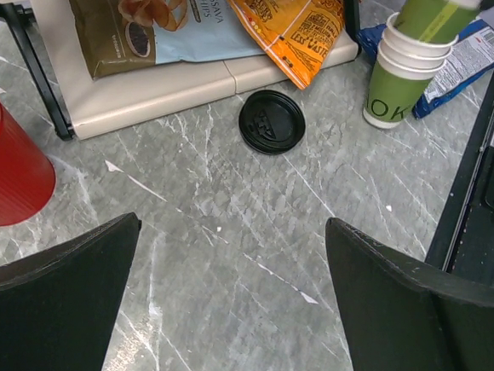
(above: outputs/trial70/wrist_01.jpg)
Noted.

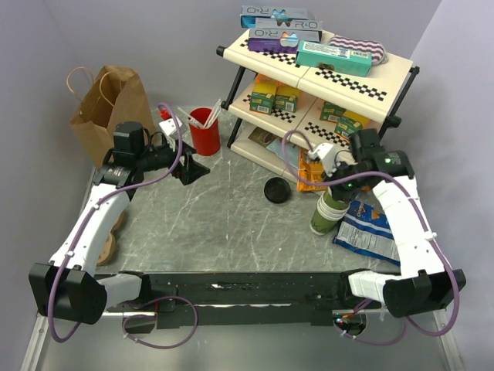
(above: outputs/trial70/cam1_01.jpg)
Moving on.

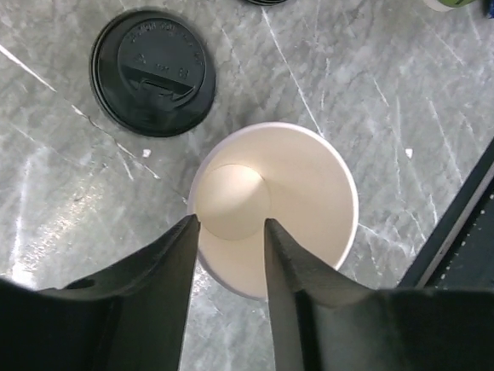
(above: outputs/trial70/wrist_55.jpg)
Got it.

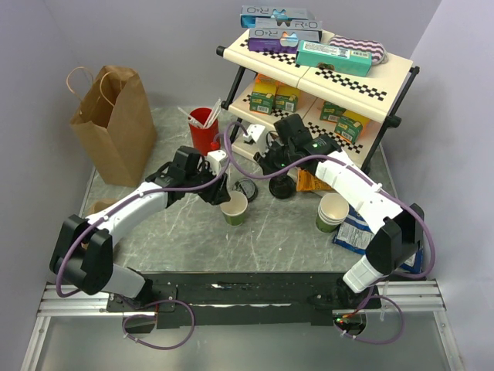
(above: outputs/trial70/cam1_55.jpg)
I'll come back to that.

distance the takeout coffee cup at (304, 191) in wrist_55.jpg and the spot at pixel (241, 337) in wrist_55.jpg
~14.0cm.
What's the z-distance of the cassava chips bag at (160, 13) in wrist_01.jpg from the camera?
~46.9cm.
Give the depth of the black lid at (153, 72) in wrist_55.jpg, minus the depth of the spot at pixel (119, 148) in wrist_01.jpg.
-20.9cm.
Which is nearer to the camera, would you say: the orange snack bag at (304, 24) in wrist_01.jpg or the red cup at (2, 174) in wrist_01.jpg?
The red cup.
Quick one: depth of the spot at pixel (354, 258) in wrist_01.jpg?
~11.2cm.
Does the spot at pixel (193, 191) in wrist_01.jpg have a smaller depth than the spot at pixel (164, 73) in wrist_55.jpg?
No.
